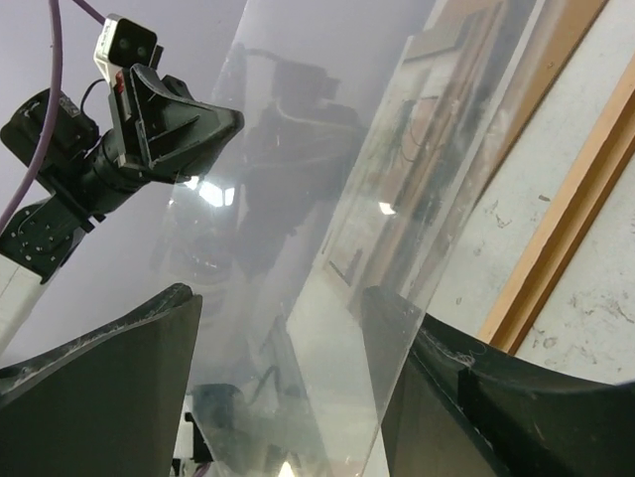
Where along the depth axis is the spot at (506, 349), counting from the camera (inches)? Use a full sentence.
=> Seen from the camera, the spot at (506, 349) lies at a depth of 12.5 inches.
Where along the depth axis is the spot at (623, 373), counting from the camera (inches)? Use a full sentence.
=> Seen from the camera, the spot at (623, 373) lies at a depth of 9.8 inches.
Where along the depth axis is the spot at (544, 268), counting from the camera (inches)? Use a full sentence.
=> Seen from the camera, the spot at (544, 268) lies at a depth of 12.1 inches.
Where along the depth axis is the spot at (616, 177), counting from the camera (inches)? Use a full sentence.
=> Seen from the camera, the spot at (616, 177) lies at a depth of 11.5 inches.
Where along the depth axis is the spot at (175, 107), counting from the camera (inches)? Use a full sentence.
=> Seen from the camera, the spot at (175, 107) lies at a depth of 13.5 inches.
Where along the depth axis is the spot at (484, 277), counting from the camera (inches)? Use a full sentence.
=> Seen from the camera, the spot at (484, 277) lies at a depth of 14.6 inches.
